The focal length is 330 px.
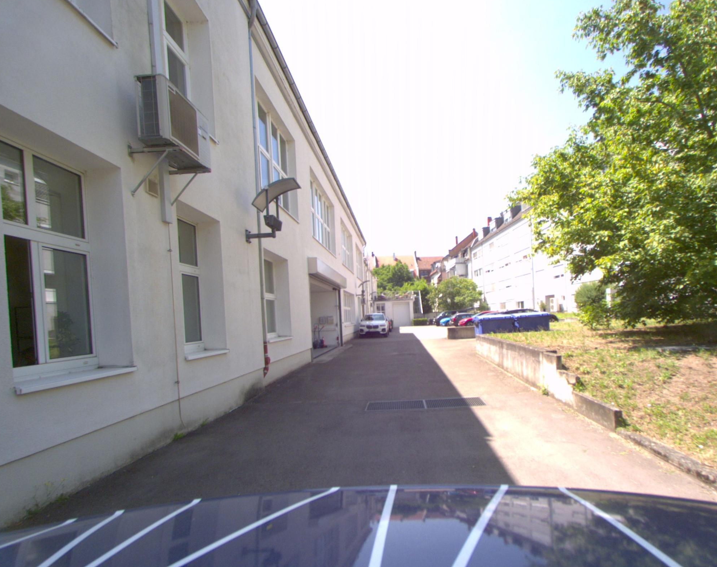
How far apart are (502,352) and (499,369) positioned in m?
0.52

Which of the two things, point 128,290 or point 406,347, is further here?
point 406,347

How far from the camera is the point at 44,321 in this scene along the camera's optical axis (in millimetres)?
3885

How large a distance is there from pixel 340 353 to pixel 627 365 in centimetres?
1213

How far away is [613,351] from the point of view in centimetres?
582

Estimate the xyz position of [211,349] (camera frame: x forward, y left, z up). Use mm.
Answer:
(5917, 2495, -1177)

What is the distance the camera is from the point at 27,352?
3.40 m

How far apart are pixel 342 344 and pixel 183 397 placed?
44.2 feet

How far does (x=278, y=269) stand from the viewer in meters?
10.0

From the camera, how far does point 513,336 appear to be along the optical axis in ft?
29.5

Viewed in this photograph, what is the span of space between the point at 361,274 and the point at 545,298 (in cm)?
2037

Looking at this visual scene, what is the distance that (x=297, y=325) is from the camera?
1047 centimetres

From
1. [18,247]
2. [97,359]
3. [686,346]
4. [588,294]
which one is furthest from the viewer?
[588,294]

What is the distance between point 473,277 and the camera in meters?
56.9

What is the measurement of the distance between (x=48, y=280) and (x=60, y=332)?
0.62 m

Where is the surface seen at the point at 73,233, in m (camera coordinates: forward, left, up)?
(4.07, 3.08, 0.52)

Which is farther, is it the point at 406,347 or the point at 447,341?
the point at 447,341

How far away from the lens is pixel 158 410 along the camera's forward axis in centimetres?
431

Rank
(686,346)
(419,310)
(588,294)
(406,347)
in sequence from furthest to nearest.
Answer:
(419,310) > (588,294) > (406,347) > (686,346)

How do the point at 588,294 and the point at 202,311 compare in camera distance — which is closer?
the point at 202,311

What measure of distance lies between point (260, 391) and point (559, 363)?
234 inches

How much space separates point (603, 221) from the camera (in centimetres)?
554

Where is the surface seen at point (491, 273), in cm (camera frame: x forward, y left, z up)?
(4891, -2067, 152)
